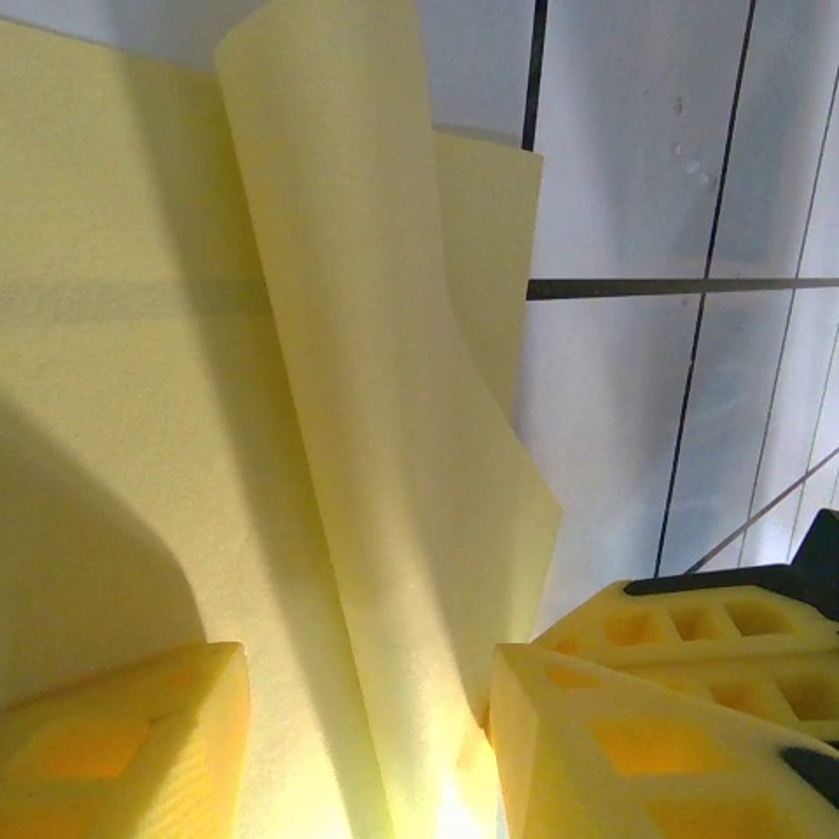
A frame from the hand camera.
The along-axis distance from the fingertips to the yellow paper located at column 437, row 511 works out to 1.7 cm.
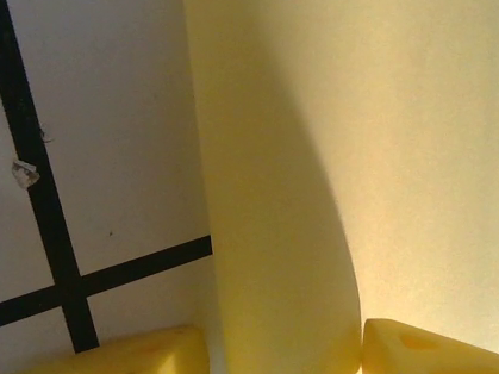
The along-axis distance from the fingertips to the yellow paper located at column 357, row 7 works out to 2.3 cm.
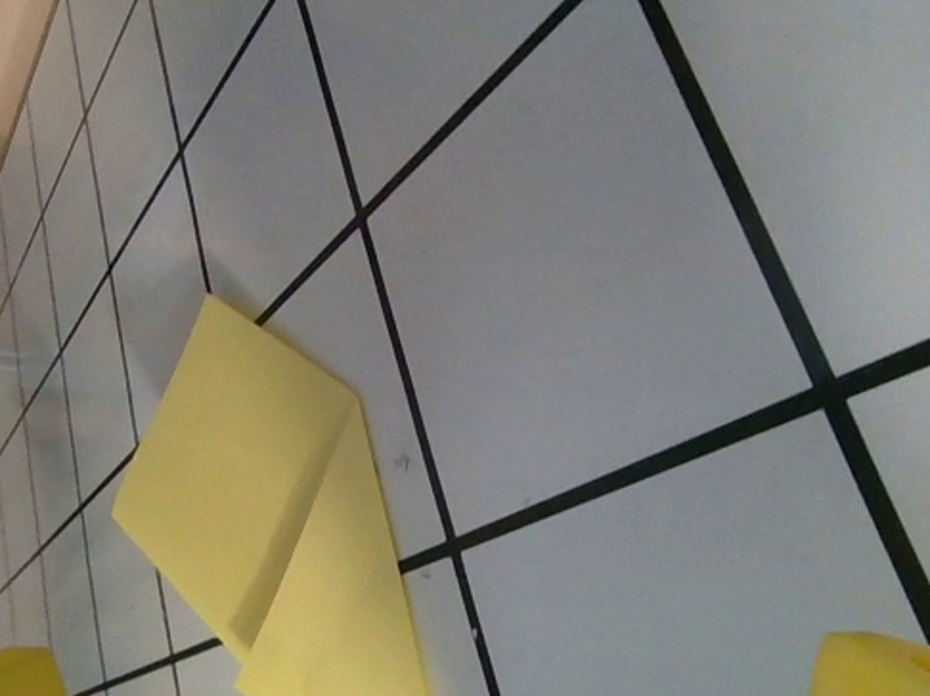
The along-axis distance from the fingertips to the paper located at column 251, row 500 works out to 15.4 cm.
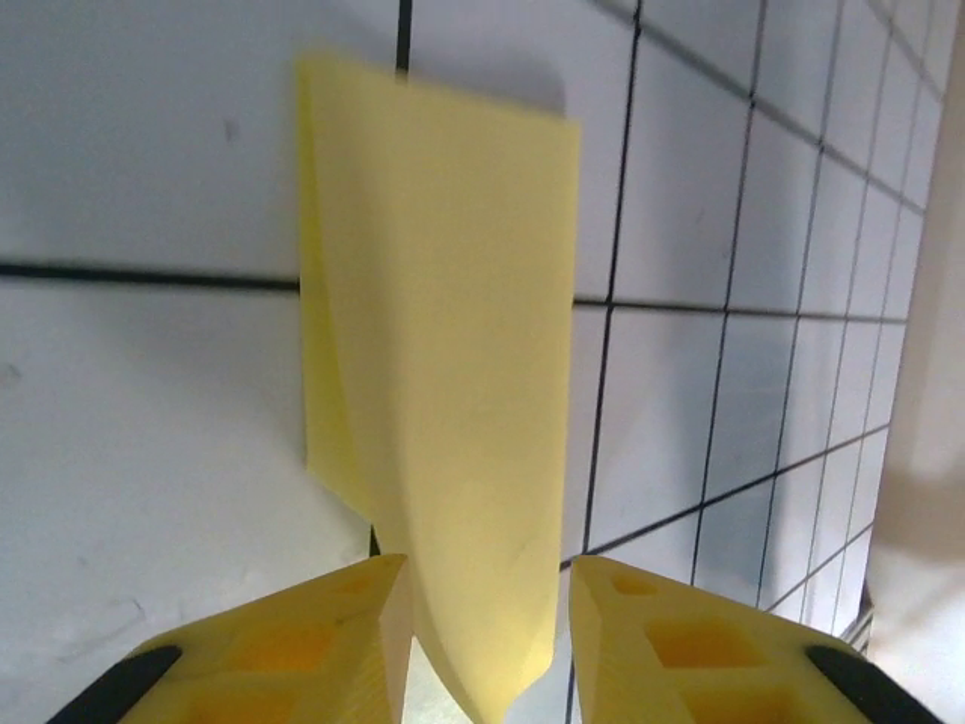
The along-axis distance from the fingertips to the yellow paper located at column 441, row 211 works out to 9.6 cm.
